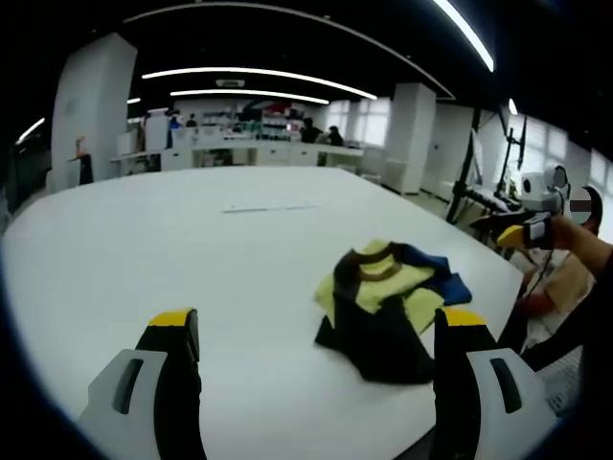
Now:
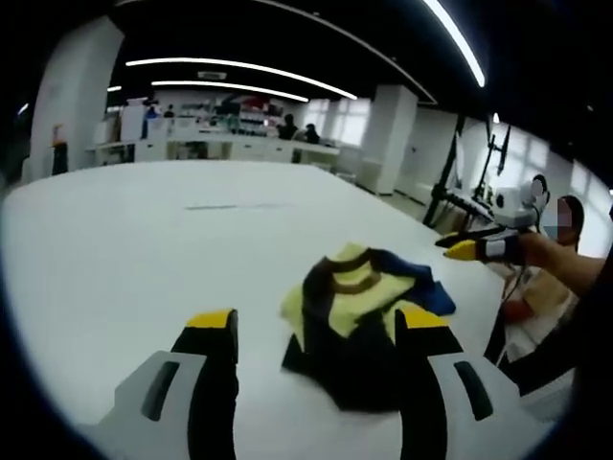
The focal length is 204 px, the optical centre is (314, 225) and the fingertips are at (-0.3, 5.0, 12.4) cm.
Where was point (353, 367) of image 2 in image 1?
[376, 342]
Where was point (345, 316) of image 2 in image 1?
[370, 300]
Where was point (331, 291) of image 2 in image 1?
[358, 279]
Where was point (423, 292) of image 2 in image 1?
[441, 282]
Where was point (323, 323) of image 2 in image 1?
[350, 304]
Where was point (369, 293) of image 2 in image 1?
[390, 281]
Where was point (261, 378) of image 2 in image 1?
[294, 352]
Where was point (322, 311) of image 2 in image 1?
[351, 294]
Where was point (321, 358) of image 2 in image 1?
[348, 336]
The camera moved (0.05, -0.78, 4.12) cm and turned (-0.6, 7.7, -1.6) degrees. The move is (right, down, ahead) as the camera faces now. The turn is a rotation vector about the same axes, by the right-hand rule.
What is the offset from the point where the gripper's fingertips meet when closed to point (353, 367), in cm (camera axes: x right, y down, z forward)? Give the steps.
Match in image 1: (376, 342)
Lens distortion: too large to triangulate
Depth ≈ 16.1 cm
Right of the camera ≈ 3.8 cm
Down from the camera ≈ 13.8 cm
From the fingertips = (right, down, depth) − fingertips = (3.8, 13.8, 16.1) − (-0.3, 5.0, 12.4) = (4.1, 8.8, 3.7) cm
Would closing now pinch that exact spot? no
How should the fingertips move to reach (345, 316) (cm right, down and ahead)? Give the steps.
Match in image 1: (370, 300)
Lens distortion: too large to triangulate
Depth ≈ 20.8 cm
Right of the camera ≈ 3.4 cm
Down from the camera ≈ 10.1 cm
From the fingertips = (right, down, depth) − fingertips = (3.4, 10.1, 20.8) − (-0.3, 5.0, 12.4) = (3.7, 5.1, 8.4) cm
Would closing now pinch that exact spot? no
